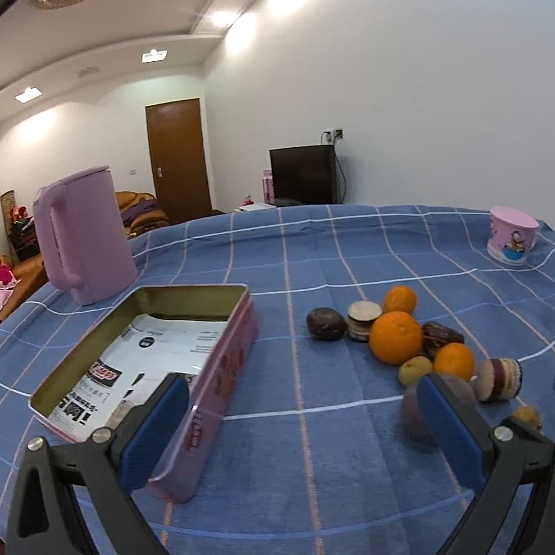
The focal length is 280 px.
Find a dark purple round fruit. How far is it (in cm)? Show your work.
Location: (325, 323)
Edge pixels: (307, 324), (346, 324)
Apparent size = 346 − 307 = 39 px
Actual size ≈ 3.7 cm
Depth = focal length × actual size / apparent size = 280 × 3.7 / 39 = 26.6 cm
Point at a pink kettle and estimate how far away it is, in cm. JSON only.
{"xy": [85, 248], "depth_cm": 32.5}
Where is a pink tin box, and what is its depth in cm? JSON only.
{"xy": [178, 472], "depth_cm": 11.8}
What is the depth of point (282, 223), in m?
0.469
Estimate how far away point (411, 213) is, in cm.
47.5
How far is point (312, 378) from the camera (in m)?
0.216
